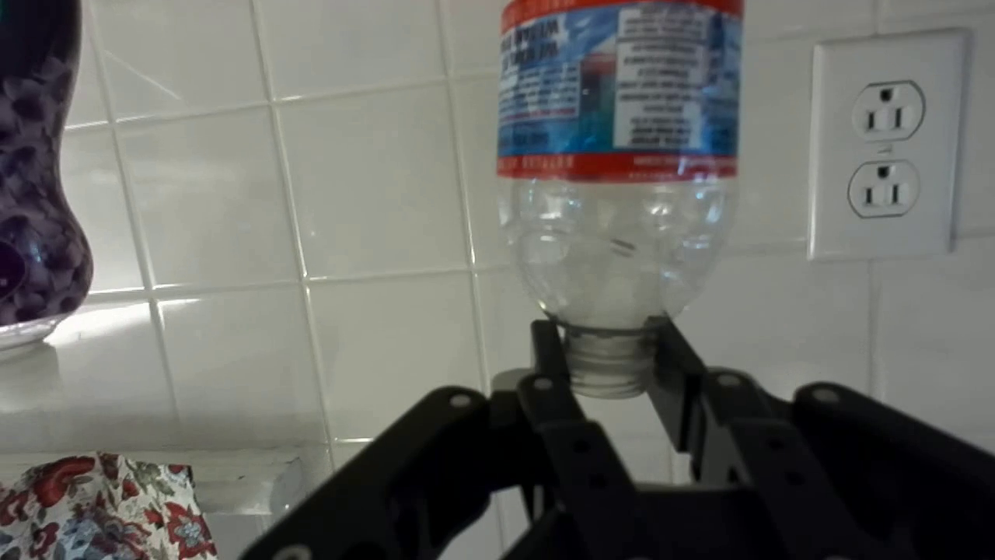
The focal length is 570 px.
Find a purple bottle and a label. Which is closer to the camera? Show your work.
Purple bottle: pixel (47, 261), depth ≈ 20.7 cm
Label: pixel (619, 68), depth ≈ 12.9 cm
Comparison: 12.9 < 20.7
Closer: label
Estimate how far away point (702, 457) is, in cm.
12.9
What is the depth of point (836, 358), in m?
0.309
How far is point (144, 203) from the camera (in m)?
0.365
